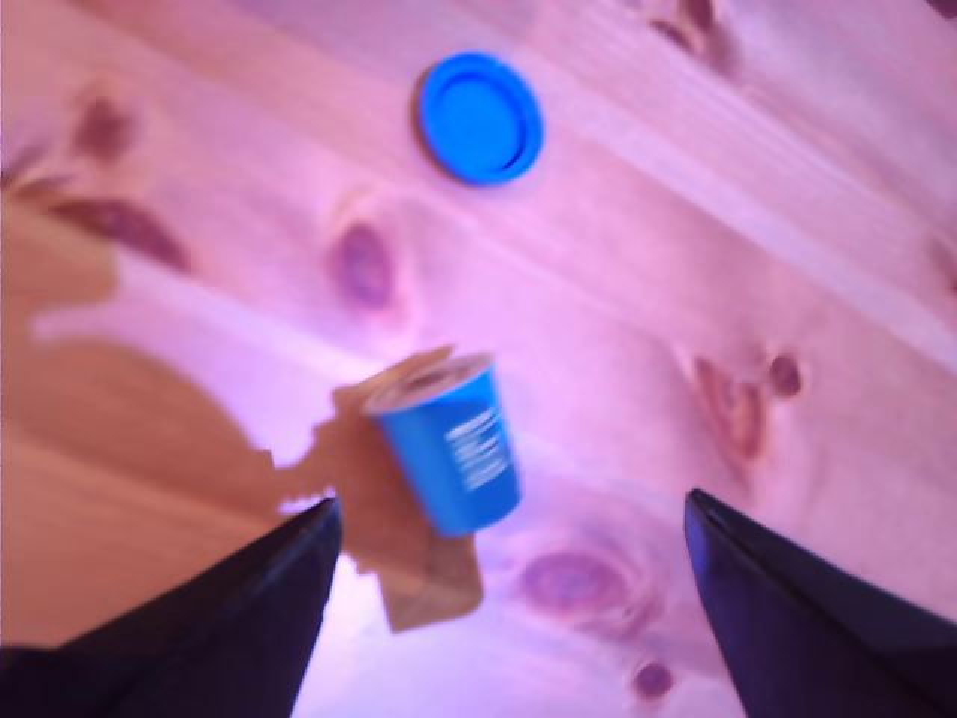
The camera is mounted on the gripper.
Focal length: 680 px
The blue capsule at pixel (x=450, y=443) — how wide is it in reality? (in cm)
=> 3
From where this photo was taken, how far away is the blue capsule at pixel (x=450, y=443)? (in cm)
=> 15
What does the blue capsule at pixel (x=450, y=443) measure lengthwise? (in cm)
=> 4
